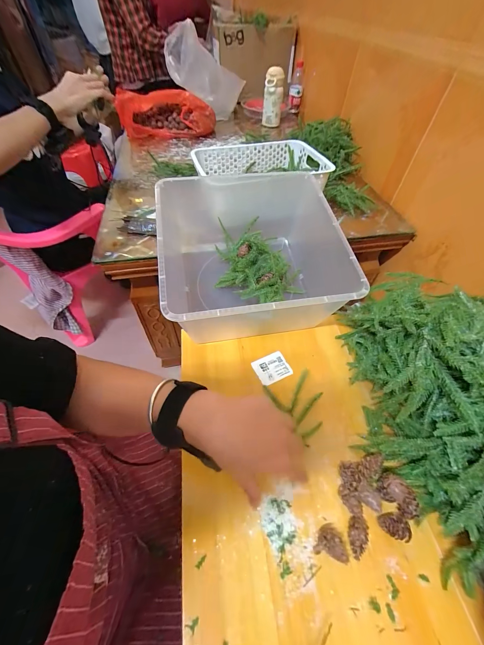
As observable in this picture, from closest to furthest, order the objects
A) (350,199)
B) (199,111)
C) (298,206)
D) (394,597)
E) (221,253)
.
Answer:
(394,597) < (221,253) < (298,206) < (350,199) < (199,111)

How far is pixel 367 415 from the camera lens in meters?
0.396

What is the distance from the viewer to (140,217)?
636 millimetres

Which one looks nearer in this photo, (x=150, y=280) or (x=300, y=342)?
(x=300, y=342)

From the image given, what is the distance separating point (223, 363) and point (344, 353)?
0.720 ft

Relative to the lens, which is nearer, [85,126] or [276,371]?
[276,371]

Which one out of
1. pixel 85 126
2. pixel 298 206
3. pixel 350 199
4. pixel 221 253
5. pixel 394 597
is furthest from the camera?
pixel 85 126

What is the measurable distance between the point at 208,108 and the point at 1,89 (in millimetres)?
733

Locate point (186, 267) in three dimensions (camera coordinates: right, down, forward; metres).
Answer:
(-0.124, -0.124, 0.583)

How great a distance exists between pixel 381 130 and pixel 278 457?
1.622m

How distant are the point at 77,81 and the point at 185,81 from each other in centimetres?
69.9

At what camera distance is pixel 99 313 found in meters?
1.188

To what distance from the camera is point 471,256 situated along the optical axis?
726 millimetres

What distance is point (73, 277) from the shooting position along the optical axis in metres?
0.894

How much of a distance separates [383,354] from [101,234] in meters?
0.656

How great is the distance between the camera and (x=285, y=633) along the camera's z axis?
0.262 metres

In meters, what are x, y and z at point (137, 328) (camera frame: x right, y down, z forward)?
(-0.499, 0.027, 1.233)

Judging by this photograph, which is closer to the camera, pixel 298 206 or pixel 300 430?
pixel 300 430

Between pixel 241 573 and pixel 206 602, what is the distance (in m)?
0.044

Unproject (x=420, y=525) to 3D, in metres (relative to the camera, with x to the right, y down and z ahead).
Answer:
(0.217, 0.248, 0.315)

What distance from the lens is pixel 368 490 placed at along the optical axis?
32.1 cm

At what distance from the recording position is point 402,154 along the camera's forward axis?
1.205 meters

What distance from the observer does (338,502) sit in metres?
0.330
